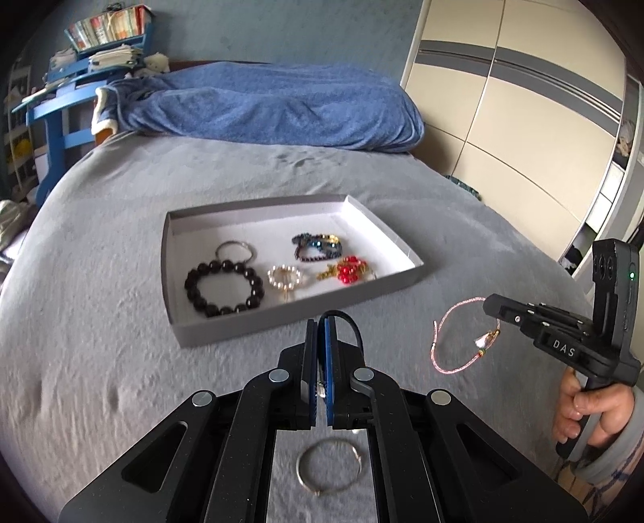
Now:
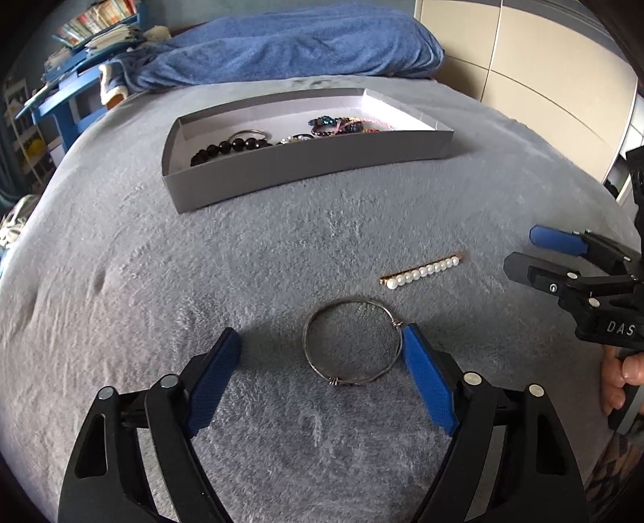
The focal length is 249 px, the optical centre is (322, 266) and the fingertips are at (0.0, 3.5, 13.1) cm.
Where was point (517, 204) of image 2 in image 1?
[469, 329]
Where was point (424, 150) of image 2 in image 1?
[393, 287]
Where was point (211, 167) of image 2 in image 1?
[212, 324]
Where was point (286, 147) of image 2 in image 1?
[277, 308]
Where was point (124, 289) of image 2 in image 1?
[143, 415]
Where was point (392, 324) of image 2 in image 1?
[355, 456]
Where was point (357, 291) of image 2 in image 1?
[331, 433]
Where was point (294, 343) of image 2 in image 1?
[290, 470]
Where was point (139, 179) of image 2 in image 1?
[131, 279]
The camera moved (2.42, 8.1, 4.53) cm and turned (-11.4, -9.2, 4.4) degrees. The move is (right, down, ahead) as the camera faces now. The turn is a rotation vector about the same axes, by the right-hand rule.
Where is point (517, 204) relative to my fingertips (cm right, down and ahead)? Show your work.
Match in image 1: (469, 329)
Lens distortion: too large to triangulate
Depth by eye: about 20.5 cm
Right of the camera: about 21.6 cm
Down from the camera: about -6.8 cm
Offset = (right, down, depth) - fingertips = (21.6, -6.8, 20.5) - (0.0, 3.5, 13.1) = (21.6, -10.3, 7.4) cm
If I closed now, would that point be between the fingertips? no
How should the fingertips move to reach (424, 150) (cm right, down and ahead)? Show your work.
Match in image 1: (393, 287)
Lens distortion: too large to triangulate
Depth by eye: about 22.6 cm
Right of the camera: about 10.8 cm
Down from the camera: about -12.2 cm
Offset = (right, down, depth) - fingertips = (10.8, -12.2, 22.6) - (0.0, 3.5, 13.1) = (10.8, -15.7, 9.5) cm
If I closed now, would that point be between the fingertips? no
